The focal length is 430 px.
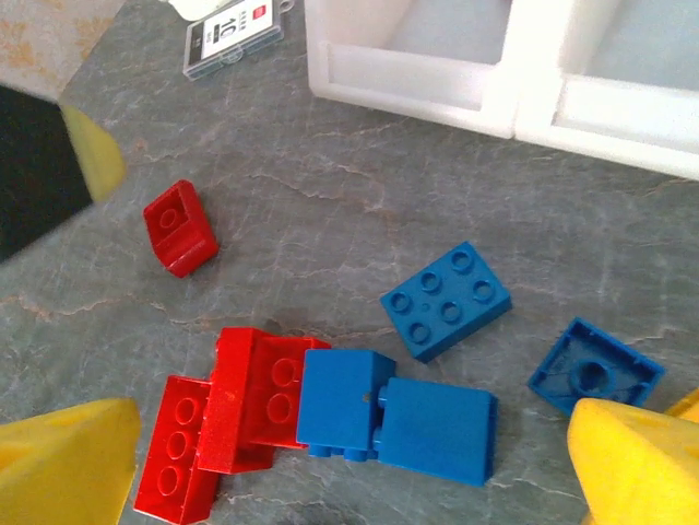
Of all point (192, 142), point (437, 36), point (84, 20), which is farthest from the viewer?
point (84, 20)

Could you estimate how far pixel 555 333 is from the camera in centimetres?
17.9

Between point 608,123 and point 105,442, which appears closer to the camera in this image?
point 105,442

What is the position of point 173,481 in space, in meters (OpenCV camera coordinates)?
(-0.086, 0.106, 0.202)

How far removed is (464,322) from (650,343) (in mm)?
71

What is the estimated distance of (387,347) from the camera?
0.206m

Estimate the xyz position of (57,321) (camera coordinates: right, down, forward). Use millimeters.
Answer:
(-217, 45, 309)

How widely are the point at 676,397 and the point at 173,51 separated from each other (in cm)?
42.7

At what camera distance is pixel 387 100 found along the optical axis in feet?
0.714

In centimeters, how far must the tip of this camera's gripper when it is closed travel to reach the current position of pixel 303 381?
9.4

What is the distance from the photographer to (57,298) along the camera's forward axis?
31.9 cm

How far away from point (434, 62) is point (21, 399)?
1.126ft

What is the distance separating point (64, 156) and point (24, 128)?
0.013 meters

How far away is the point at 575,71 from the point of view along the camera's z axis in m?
0.165

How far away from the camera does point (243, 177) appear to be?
0.937ft

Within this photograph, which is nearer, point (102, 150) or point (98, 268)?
point (102, 150)

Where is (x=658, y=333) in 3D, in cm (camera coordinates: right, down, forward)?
(11.9, 2.9, 16.5)

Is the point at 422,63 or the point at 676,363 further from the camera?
the point at 422,63

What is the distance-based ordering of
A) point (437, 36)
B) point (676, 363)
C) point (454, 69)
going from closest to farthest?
point (676, 363), point (454, 69), point (437, 36)

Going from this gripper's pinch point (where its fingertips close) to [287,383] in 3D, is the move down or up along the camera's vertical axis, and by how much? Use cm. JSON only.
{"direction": "down", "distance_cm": 2.2}

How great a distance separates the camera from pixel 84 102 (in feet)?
1.337

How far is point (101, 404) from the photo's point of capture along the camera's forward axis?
86 millimetres

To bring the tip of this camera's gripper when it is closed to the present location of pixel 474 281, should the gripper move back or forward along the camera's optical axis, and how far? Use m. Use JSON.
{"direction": "forward", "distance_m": 0.084}

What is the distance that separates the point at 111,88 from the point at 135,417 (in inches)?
15.96

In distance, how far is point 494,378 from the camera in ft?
0.598

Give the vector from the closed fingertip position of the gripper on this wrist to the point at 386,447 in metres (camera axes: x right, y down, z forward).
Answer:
(0.012, 0.036, 0.066)

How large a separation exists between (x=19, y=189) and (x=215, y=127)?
199 millimetres
